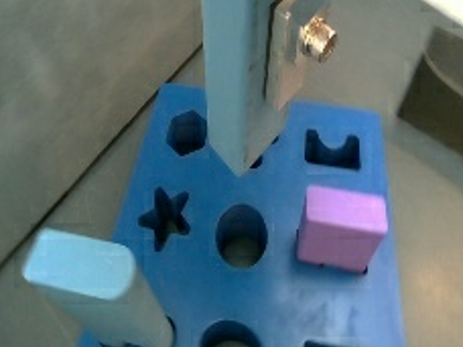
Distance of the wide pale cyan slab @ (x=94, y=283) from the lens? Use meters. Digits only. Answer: 0.144
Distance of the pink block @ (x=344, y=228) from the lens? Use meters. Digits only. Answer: 0.209
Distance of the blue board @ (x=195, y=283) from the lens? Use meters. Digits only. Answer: 0.242
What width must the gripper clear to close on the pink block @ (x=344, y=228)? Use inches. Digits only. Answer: 2.1
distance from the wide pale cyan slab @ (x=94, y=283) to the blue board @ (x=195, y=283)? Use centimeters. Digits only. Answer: 10.9
